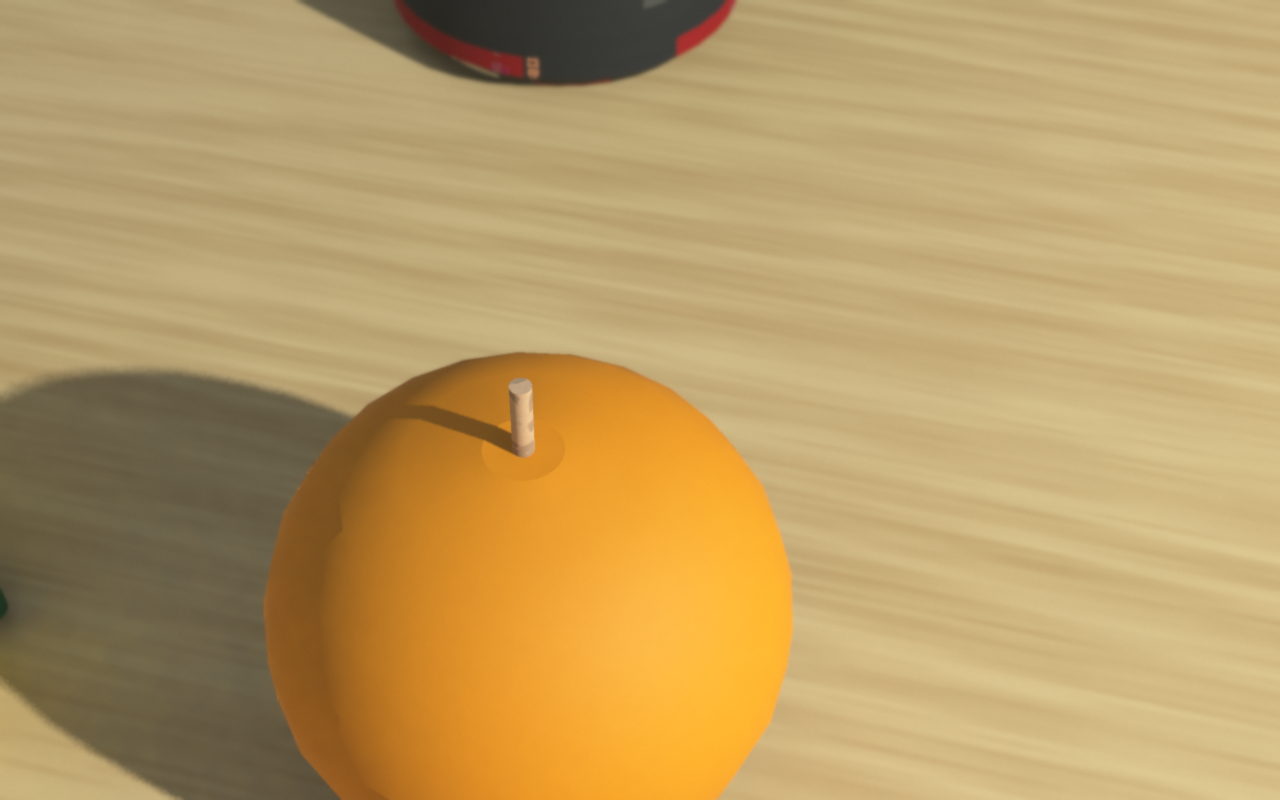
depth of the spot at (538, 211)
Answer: 12.0 in
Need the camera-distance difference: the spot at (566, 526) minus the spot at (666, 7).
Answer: -5.5 in
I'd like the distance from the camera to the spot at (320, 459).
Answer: 7.8 in
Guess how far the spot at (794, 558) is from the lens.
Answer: 9.8 in
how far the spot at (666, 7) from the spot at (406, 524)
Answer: 6.6 in
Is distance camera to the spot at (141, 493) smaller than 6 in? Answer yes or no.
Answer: No
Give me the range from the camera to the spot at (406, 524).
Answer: 7.1 in
